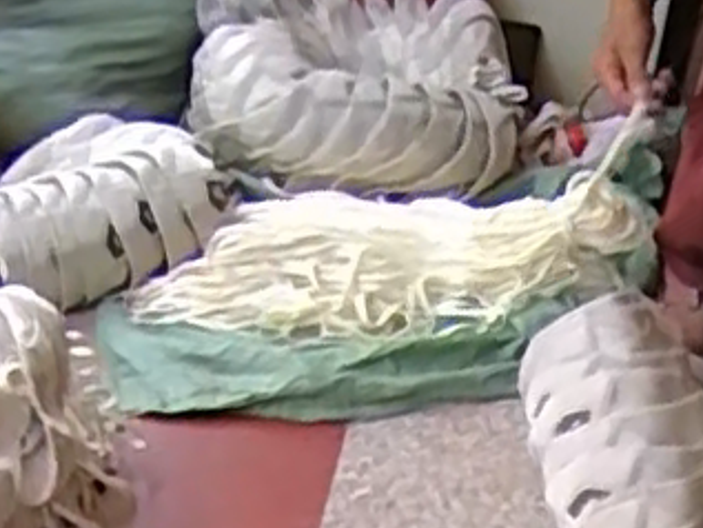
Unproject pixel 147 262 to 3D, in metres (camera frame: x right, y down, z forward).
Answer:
(-0.244, -0.001, 1.601)

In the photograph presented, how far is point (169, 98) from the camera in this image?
1945 millimetres

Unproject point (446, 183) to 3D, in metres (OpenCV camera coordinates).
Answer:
(0.118, -0.100, 1.635)

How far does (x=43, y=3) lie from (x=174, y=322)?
0.603 m

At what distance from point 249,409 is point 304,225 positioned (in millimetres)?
265

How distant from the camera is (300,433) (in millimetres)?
1391

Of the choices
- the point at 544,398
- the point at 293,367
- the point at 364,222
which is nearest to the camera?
the point at 544,398

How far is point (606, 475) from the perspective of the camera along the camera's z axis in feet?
3.789

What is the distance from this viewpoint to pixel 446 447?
1.371m

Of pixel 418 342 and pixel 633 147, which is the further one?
pixel 633 147

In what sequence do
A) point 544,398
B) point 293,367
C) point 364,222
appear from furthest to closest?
point 364,222 > point 293,367 > point 544,398

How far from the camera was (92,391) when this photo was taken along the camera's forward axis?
123.8 cm

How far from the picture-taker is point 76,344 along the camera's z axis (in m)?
1.203

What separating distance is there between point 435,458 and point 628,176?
1.648 feet

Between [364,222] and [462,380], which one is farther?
[364,222]

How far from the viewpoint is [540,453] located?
1279mm

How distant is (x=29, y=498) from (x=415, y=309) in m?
0.549

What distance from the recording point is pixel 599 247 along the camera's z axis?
1486mm

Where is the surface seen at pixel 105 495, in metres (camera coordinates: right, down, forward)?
(-0.232, 0.219, 1.263)

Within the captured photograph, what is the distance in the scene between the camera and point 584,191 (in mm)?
1487

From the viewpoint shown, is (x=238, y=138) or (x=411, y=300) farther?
(x=238, y=138)

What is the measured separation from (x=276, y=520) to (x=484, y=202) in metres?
0.516

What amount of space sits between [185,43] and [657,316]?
843 millimetres
